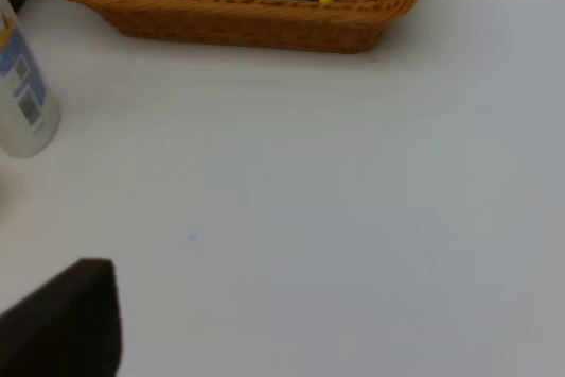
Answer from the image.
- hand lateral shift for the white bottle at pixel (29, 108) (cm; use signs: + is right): -22.4
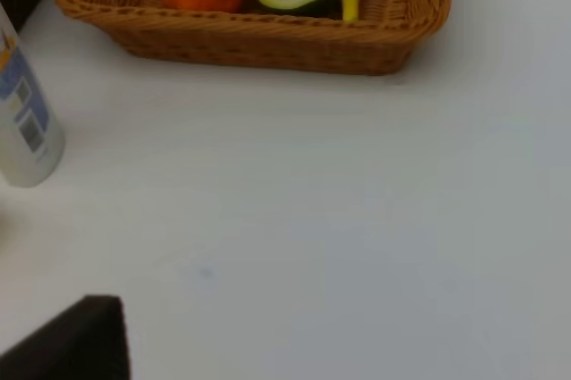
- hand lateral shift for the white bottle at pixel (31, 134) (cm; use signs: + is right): -22.4
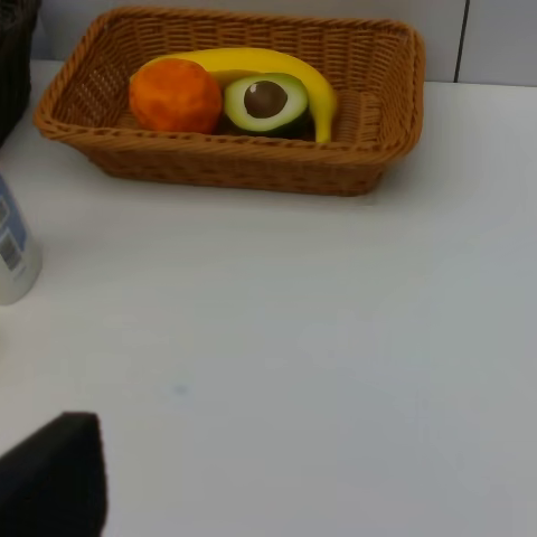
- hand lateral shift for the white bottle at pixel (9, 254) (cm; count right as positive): -22.4
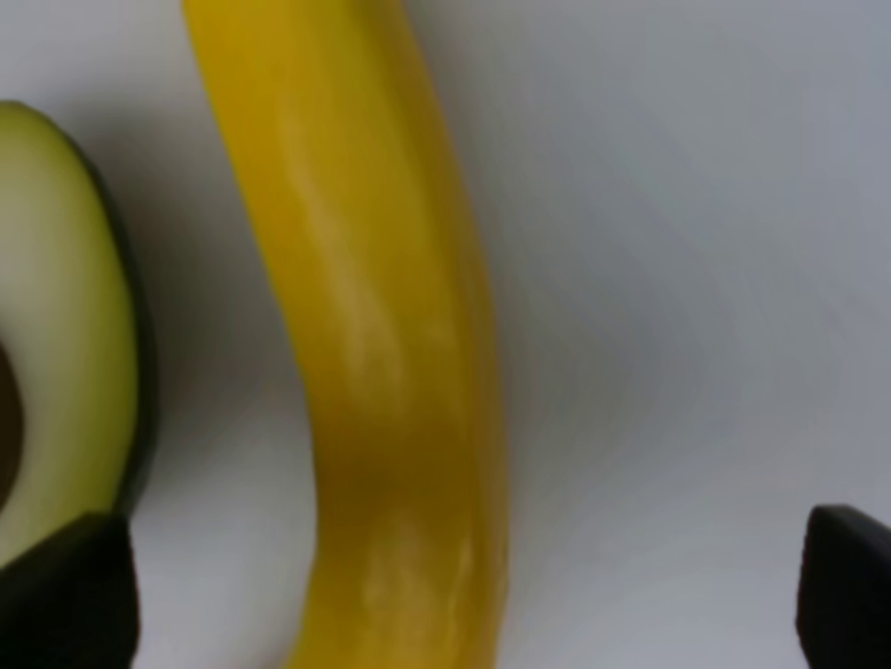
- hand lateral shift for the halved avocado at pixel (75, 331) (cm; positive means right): -6.0
